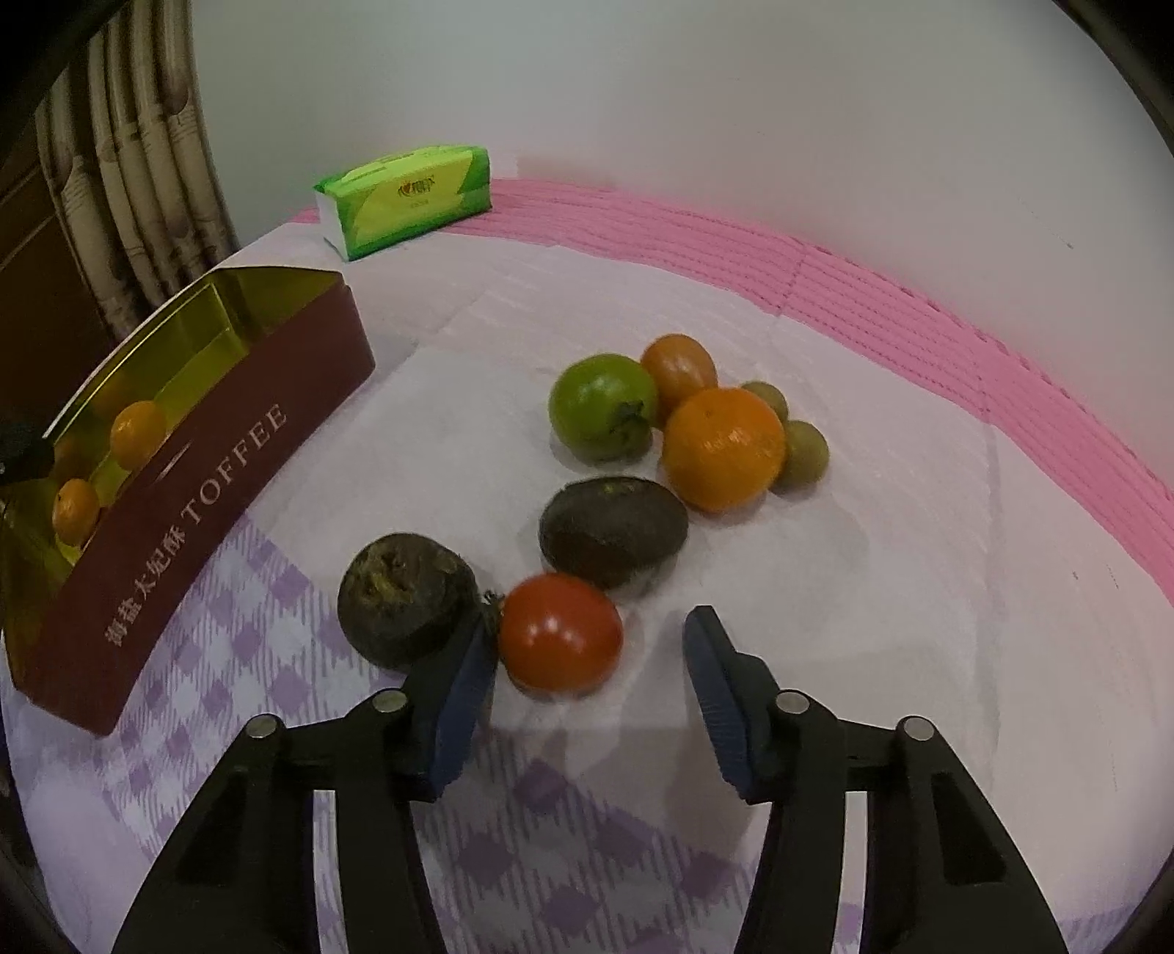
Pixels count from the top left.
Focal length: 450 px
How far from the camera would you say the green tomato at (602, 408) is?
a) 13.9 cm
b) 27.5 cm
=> a
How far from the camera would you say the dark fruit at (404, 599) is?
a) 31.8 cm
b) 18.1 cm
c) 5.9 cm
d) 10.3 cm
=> d
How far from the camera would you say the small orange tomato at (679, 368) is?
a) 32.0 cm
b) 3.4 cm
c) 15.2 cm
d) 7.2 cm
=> c
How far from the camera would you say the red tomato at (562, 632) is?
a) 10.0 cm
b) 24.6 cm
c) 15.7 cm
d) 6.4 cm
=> a
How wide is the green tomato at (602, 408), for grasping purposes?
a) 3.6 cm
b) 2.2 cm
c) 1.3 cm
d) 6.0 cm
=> a
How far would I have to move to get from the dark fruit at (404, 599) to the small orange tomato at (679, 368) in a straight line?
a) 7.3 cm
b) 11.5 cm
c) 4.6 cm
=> b
